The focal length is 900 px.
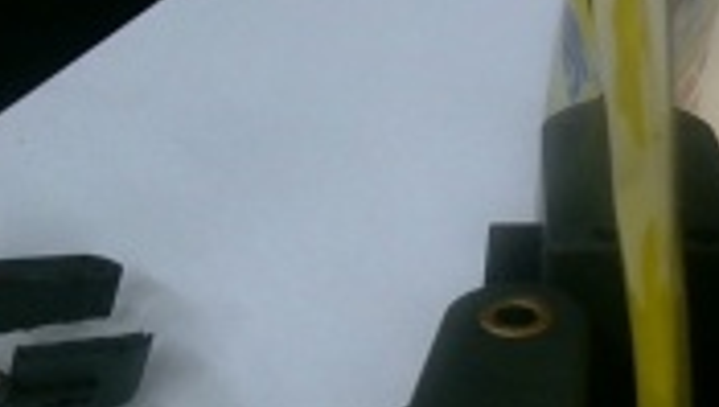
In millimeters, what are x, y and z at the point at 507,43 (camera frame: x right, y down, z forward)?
(67, -72, 397)

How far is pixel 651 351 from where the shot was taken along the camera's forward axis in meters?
0.072

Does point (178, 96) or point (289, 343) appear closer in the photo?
point (289, 343)

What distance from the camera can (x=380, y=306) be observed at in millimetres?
317

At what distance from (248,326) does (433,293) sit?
6.6 centimetres

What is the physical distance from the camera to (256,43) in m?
0.451

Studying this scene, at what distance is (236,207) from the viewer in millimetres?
372

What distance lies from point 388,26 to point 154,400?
0.204m

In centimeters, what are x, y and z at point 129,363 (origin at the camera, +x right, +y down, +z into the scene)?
(-6.7, 4.7, 29.0)

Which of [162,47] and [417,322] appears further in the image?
[162,47]

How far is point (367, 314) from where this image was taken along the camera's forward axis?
1.037 feet

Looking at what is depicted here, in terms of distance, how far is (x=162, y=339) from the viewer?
0.337 metres

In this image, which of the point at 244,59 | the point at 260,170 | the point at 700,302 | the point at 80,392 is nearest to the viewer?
the point at 700,302

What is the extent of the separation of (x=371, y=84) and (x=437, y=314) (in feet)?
0.443

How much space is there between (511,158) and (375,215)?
57 millimetres

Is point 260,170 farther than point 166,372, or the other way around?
point 260,170

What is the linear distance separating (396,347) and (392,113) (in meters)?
0.119

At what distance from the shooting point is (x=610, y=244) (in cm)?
8.0

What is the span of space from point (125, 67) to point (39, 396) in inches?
8.81

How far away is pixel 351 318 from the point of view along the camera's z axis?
317 millimetres

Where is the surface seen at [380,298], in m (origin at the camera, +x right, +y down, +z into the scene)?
(0.008, 0.033, 0.319)

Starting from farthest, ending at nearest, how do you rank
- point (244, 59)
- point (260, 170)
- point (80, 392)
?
point (244, 59)
point (260, 170)
point (80, 392)

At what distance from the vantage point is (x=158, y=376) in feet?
1.067
